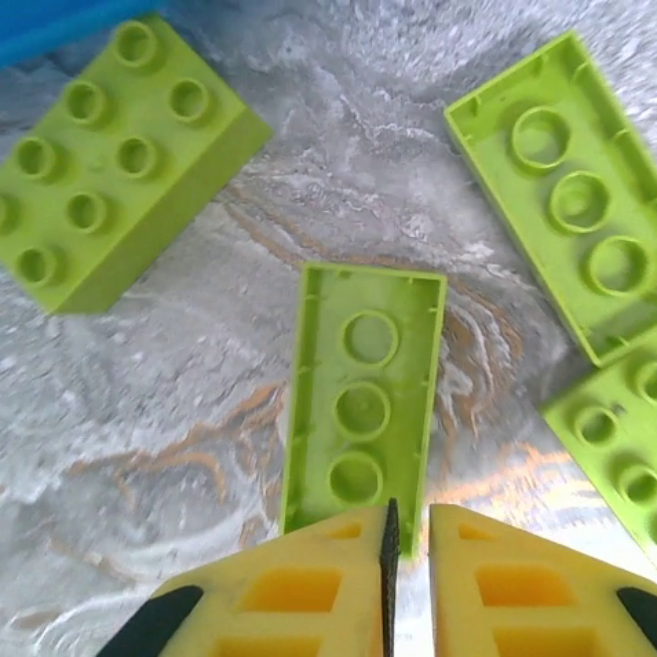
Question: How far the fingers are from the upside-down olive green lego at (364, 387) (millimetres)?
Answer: 35 mm

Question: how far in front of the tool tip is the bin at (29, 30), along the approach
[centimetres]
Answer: 5.4 cm

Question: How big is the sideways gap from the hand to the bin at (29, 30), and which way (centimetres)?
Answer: left by 7.7 cm

